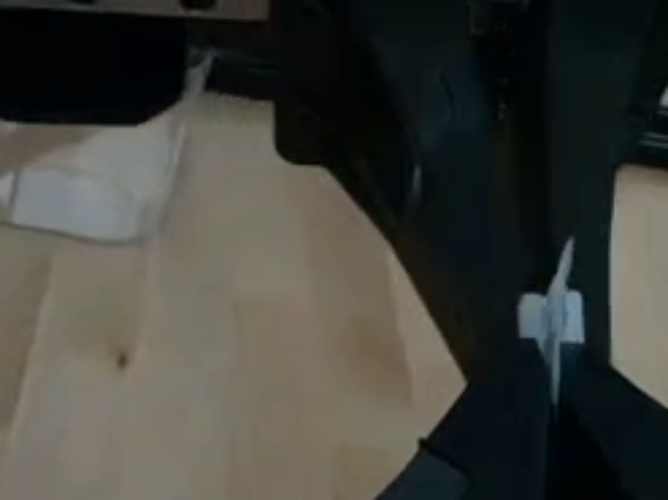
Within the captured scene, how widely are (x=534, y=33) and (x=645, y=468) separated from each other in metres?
0.099

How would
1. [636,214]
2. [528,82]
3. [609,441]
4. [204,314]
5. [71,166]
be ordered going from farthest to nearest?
[636,214] > [71,166] > [204,314] > [528,82] > [609,441]

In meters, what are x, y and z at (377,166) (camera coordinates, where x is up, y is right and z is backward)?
(0.015, 0.008, -0.153)

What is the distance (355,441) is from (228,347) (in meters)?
0.077

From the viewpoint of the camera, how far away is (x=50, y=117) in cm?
18.5

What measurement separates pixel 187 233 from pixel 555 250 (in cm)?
37.5

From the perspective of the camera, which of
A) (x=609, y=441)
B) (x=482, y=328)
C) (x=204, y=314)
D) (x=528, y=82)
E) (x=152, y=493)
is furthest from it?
(x=204, y=314)

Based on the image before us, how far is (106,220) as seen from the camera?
47.8cm

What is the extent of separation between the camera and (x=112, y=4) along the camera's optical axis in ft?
0.537

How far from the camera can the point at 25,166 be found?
1.622ft

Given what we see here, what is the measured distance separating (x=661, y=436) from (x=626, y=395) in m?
0.010

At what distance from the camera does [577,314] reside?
0.120m

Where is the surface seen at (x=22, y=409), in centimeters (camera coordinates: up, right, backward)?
(-6.5, -12.5, -38.1)

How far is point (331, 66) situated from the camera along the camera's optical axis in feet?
0.504

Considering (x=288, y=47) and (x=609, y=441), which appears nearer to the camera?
(x=609, y=441)

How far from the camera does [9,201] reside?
0.472 m

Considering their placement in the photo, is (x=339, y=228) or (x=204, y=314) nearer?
(x=204, y=314)

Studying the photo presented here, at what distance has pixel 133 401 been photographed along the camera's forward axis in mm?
396

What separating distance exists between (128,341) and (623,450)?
0.368 m

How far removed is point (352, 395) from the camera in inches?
16.69

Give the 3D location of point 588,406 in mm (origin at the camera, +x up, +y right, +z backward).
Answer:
(-15, 24, -82)

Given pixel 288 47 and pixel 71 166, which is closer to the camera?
pixel 288 47

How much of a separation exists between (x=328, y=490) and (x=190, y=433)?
0.063m
